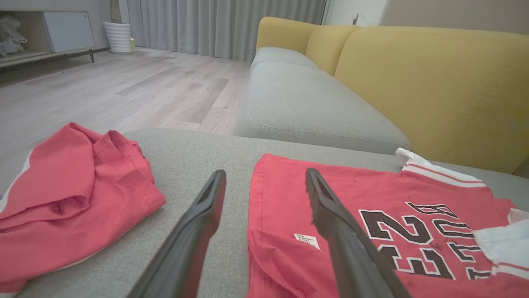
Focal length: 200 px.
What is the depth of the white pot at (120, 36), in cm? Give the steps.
Physical span ≈ 28.4 cm
Edge pixels: (107, 38), (130, 36)
Span in the image = √((130 - 107)² + (38 - 36)²) = 23 px
Depth = focal length × physical span / span in the image = 200 × 28.4 / 23 = 247.0 cm
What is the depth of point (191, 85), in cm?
193.0
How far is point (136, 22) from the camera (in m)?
3.19
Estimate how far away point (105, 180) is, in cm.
22.5
